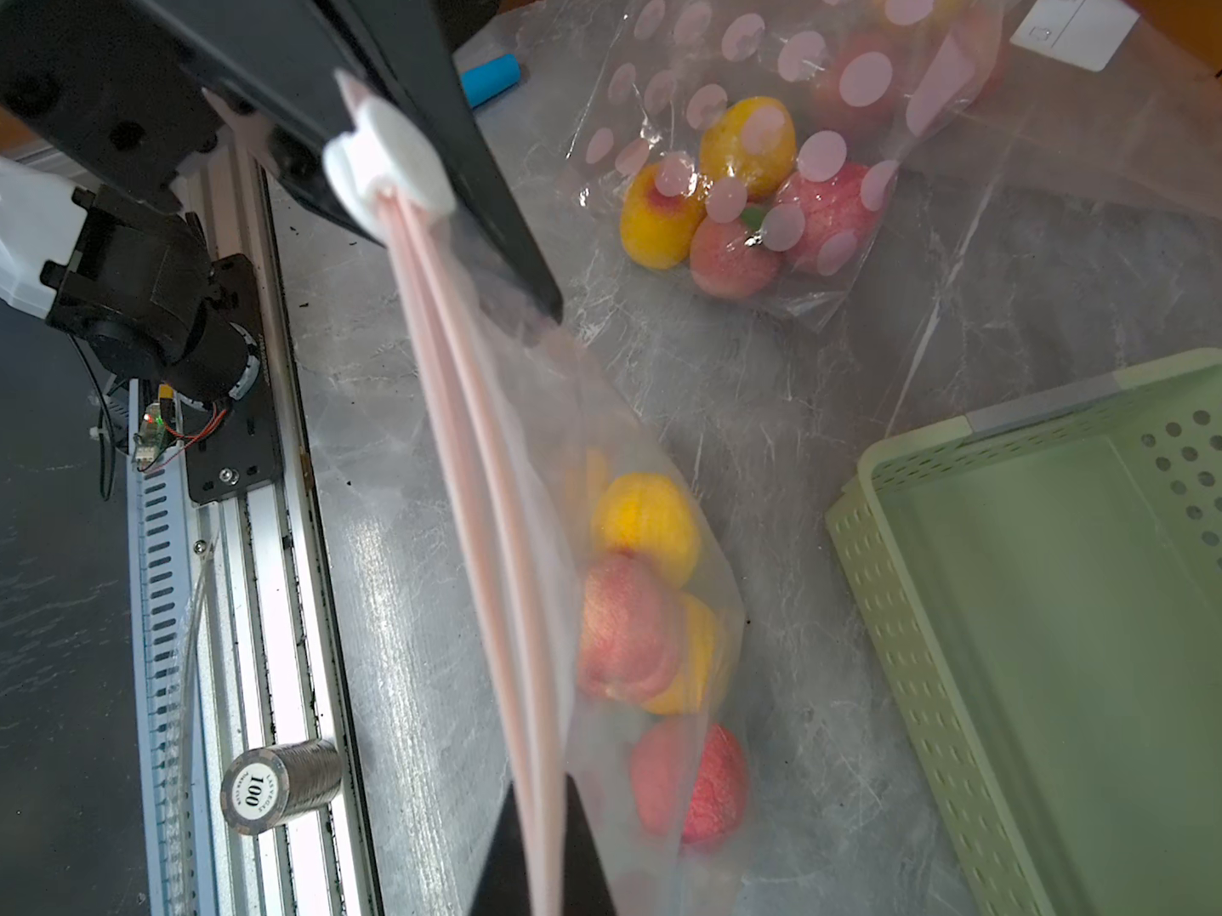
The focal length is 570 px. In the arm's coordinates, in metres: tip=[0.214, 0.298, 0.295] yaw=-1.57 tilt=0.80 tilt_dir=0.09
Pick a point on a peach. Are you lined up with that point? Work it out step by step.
Peach: at (733, 263)
Spot straight below the gripper: (587, 725)
Error right in the image ≈ 0.102 m
Error up in the image ≈ 0.271 m
Image right, in the arm's axes = (cos(yaw), sin(yaw)) = (cos(-1.57), sin(-1.57)) = (0.001, -1.000)
Image up, in the arm's axes = (-sin(yaw), cos(yaw)) = (1.000, 0.001)
Move = error right × image right + error up × image up = 0.102 × (0.001, -1.000) + 0.271 × (1.000, 0.001) = (0.271, -0.102) m
New position = tip + move = (0.214, 0.298) + (0.271, -0.102) = (0.485, 0.196) m
Length of the move = √(0.271² + (-0.102)²) = 0.290 m
Lined up (within 0.02 m)? 0.290 ≥ 0.02, so no
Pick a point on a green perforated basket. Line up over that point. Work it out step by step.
Green perforated basket: at (1107, 549)
Spot straight below the gripper: (587, 725)
Error right in the image ≈ 0.320 m
Error up in the image ≈ 0.098 m
Image right, in the arm's axes = (cos(yaw), sin(yaw)) = (cos(-1.57), sin(-1.57)) = (0.001, -1.000)
Image up, in the arm's axes = (-sin(yaw), cos(yaw)) = (1.000, 0.001)
Move = error right × image right + error up × image up = 0.320 × (0.001, -1.000) + 0.098 × (1.000, 0.001) = (0.098, -0.320) m
New position = tip + move = (0.214, 0.298) + (0.098, -0.320) = (0.312, -0.022) m
Length of the move = √(0.098² + (-0.320)²) = 0.335 m
Lined up to begin with (within 0.02 m)? 0.335 ≥ 0.02, so no
